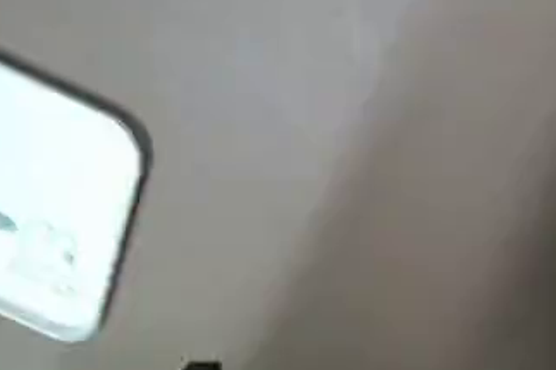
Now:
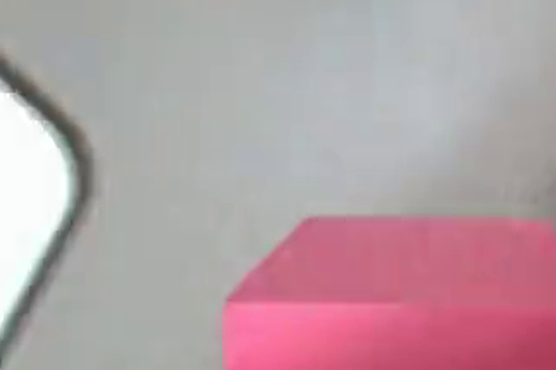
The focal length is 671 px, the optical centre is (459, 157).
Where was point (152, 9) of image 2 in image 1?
[154, 12]
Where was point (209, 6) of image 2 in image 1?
[194, 2]
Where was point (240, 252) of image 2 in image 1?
[255, 160]
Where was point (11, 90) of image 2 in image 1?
[63, 89]
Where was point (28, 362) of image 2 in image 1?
[122, 275]
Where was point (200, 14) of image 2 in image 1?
[189, 9]
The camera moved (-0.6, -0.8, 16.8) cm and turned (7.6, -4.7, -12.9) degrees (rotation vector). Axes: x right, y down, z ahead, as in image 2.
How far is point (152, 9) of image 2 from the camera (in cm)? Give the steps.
In image 1: (154, 12)
Lens distortion: small
Without the rotation = (154, 12) rotated by (-7.6, 4.7, 12.9) degrees = (252, 51)
Shift in x = 252 − 152 = 100 px
Pixels from centre = 252 − 459 = -207 px
Depth = (focal length × move right − pixels from centre × move ahead) ÷ shift = (671 × (-0.6) − (-207) × 16.8) ÷ 100 = (-402.6 − (-3477.6)) ÷ 100 = 3075 ÷ 100 = 30.8 cm
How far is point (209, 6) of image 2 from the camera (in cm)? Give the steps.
In image 1: (194, 2)
Lens distortion: small
Without the rotation = (194, 2) rotated by (-7.6, 4.7, 12.9) degrees = (290, 50)
Shift in x = 290 − 209 = 81 px
Pixels from centre = 290 − 459 = -169 px
Depth = (focal length × move right − pixels from centre × move ahead) ÷ shift = (671 × (-0.6) − (-169) × 16.8) ÷ 81 = (-402.6 − (-2839.2)) ÷ 81 = 2436.6 ÷ 81 = 30.1 cm
